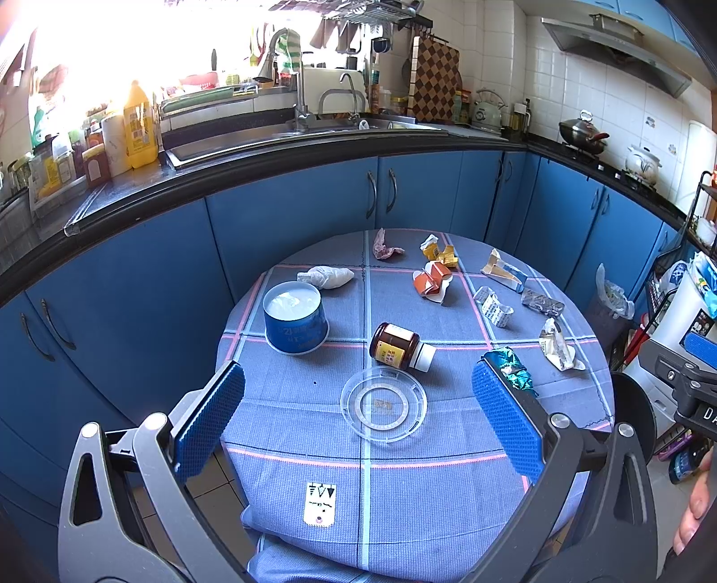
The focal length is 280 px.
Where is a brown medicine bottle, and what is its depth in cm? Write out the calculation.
Position in the image: (397, 347)
Edges: (372, 338), (432, 360)
Size in pixels = √((432 − 372)² + (360 − 338)²) = 64 px
True size ≈ 6.9 cm
Distance from the camera = focal length × true size / size in pixels = 280 × 6.9 / 64 = 30.2 cm
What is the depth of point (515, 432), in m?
0.072
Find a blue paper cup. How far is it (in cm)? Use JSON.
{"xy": [295, 318], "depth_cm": 30.0}
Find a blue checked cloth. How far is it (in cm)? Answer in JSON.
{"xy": [439, 493], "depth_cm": 19.6}
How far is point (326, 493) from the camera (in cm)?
19.8
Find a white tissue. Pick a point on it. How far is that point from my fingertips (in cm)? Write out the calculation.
Where the fingertips would meet: at (357, 360), depth ≈ 13.1 cm
White tissue: at (325, 278), depth ≈ 40.0 cm
Forward = object depth − fingertip depth = 40.0 − 13.1 = 26.9 cm
Right of the fingertips ≈ -4.7 cm
Down from the fingertips ≈ -4.9 cm
Straight-line distance = √(forward² + right² + down²) = √(26.9² + (-4.7)² + (-4.9)²) = 27.7 cm
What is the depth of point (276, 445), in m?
0.232
